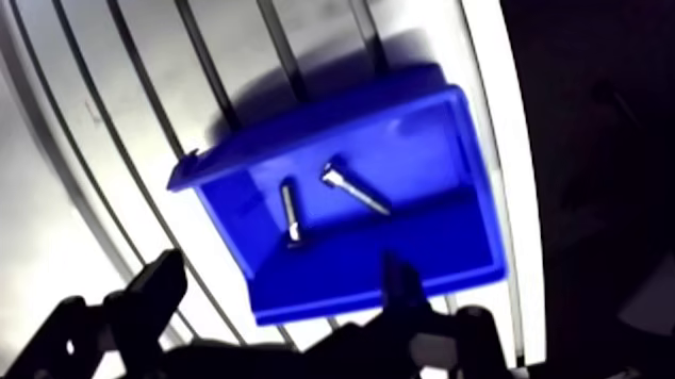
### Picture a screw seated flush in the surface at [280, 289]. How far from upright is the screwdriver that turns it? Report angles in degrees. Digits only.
85

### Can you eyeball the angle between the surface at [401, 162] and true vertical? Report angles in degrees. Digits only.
89

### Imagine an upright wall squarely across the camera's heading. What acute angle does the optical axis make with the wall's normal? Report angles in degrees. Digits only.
60

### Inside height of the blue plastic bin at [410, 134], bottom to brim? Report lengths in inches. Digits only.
2.8

